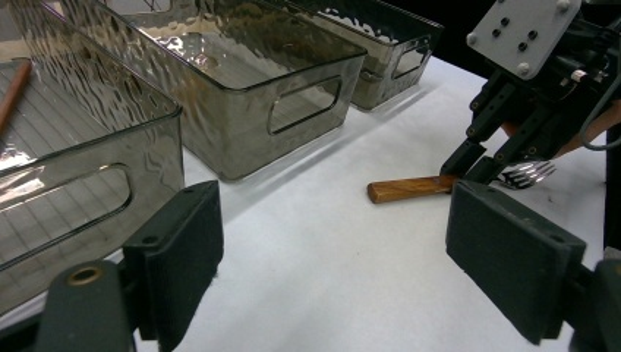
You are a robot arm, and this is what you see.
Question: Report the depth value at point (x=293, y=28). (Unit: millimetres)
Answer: 323 millimetres.

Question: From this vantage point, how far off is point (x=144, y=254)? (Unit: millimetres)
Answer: 62 millimetres.

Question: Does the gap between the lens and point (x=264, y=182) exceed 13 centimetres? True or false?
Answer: True.

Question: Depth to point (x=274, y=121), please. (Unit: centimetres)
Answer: 30.5 centimetres.

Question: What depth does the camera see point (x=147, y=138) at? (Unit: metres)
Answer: 0.151 metres.

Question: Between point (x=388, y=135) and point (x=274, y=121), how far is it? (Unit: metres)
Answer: 0.119 metres.

